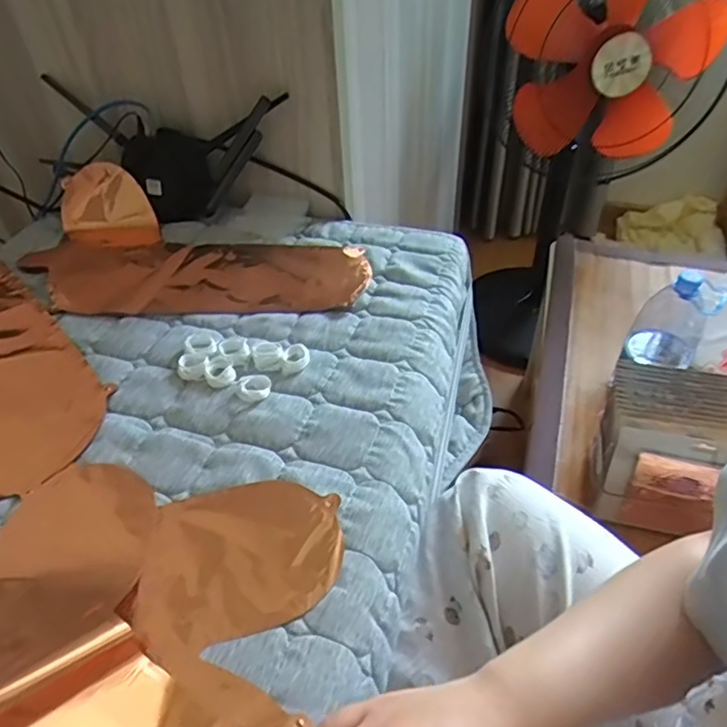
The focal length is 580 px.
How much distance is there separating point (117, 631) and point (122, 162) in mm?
578

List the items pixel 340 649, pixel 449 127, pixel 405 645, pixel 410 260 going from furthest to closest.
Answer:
pixel 449 127
pixel 410 260
pixel 405 645
pixel 340 649

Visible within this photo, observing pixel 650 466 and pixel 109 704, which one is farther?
pixel 650 466

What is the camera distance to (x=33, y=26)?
2.280 ft

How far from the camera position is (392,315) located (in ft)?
2.013

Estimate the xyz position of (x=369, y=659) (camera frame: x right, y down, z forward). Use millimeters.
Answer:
(4, 207, 406)

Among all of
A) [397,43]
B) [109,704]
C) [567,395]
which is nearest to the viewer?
[109,704]

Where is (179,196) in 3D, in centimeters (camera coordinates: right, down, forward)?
(-23.5, -21.2, 73.8)

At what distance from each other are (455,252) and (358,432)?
295 mm

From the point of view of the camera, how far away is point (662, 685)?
38.0cm

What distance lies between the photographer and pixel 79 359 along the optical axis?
58.4 cm

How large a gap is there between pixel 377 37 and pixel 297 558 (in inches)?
26.10

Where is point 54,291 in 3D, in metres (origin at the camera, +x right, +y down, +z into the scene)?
(-0.349, -0.081, 0.655)

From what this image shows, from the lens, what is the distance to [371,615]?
1.363ft

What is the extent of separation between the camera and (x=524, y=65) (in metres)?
1.401

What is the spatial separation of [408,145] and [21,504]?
855 millimetres

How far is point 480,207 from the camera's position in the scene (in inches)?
74.72

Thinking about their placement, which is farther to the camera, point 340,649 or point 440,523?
point 440,523

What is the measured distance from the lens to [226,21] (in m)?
0.627

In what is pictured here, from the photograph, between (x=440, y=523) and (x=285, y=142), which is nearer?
(x=440, y=523)

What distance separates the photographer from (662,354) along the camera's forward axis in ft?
3.219

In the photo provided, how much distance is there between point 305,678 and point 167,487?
7.53 inches

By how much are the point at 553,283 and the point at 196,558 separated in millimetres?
966
